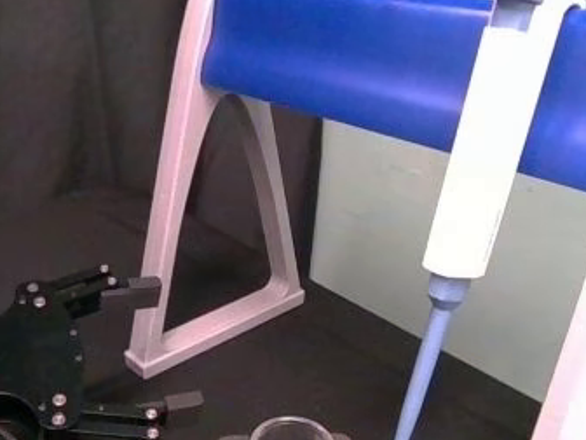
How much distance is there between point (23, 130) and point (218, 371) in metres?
0.40

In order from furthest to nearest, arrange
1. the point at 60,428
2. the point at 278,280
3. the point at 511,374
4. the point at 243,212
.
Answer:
the point at 243,212, the point at 511,374, the point at 278,280, the point at 60,428

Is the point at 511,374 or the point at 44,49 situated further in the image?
the point at 511,374

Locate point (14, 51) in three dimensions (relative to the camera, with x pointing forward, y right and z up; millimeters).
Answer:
(706, -294, 178)

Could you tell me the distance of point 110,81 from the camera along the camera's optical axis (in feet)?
2.56

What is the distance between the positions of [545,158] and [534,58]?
4.4cm

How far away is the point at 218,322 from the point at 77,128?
355mm

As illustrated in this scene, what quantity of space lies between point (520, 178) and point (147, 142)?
0.44 m

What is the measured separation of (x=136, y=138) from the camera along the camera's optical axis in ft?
2.71

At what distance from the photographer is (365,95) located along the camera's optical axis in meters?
0.36

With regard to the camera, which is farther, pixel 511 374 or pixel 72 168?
pixel 511 374

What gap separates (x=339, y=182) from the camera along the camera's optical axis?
39.69 inches

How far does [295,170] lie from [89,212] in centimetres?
34.0

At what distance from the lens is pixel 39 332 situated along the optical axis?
1.072ft

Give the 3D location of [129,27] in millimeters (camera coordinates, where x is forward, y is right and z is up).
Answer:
(767, -185, 218)

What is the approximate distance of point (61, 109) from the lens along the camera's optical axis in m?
0.76

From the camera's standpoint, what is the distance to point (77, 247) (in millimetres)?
682

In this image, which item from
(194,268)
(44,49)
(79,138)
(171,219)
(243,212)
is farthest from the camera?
(243,212)

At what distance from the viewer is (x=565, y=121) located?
291 mm

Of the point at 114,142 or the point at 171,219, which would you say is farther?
the point at 114,142

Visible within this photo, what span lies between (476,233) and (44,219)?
561mm

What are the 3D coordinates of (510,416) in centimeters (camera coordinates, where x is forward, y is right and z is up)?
(47.8, 14.7, -13.4)

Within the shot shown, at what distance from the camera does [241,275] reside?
0.64m
